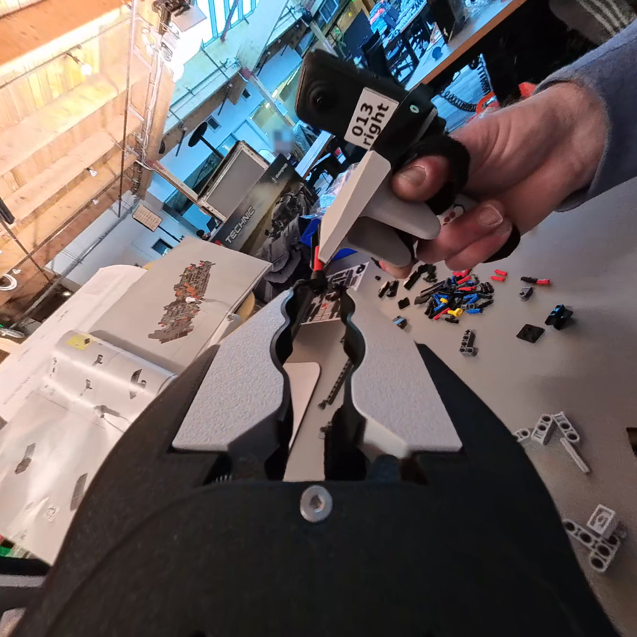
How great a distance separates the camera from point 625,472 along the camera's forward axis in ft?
0.56

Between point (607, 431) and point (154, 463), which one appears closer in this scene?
point (154, 463)

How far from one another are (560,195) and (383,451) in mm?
214

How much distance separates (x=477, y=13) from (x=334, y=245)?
1.95 metres

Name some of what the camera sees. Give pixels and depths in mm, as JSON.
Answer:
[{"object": "grey table", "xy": [568, 362], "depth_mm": 227}, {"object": "black connector", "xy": [318, 281], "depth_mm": 128}]

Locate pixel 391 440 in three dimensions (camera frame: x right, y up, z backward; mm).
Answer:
(18, -29, -64)

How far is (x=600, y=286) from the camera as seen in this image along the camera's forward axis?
242 mm

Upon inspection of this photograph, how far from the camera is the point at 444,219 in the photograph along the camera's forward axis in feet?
0.61

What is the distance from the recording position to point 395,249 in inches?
6.93

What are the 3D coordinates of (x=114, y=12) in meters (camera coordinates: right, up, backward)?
(-2.313, 3.478, -3.037)

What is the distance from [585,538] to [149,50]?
6.04 m

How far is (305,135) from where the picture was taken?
15.932 ft

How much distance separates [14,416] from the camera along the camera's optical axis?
0.36 m

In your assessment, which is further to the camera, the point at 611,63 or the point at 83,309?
the point at 83,309

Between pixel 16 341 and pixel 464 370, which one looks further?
pixel 16 341

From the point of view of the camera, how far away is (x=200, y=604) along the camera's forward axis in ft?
0.13

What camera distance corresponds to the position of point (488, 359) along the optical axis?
276mm
